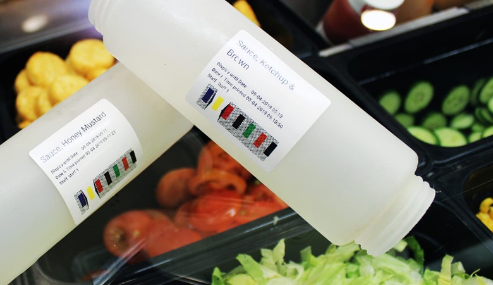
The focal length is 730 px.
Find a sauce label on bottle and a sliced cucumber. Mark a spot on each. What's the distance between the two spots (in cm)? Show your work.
Sauce label on bottle: at (256, 100), depth ≈ 43.5 cm
Sliced cucumber: at (450, 137), depth ≈ 69.5 cm
Offset in the image plane ≈ 18.8 cm
Depth offset = 69.5 - 43.5 = 26.0 cm
Total distance = √(offset in the image plane² + depth offset²) = √(18.8² + 26.0²) = 32.1 cm
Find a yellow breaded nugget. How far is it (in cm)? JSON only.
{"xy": [90, 56], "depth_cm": 61.8}
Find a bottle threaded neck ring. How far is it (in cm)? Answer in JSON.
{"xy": [397, 218], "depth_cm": 44.5}
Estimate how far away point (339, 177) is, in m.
0.436
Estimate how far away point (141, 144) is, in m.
0.481
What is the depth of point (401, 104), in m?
0.721
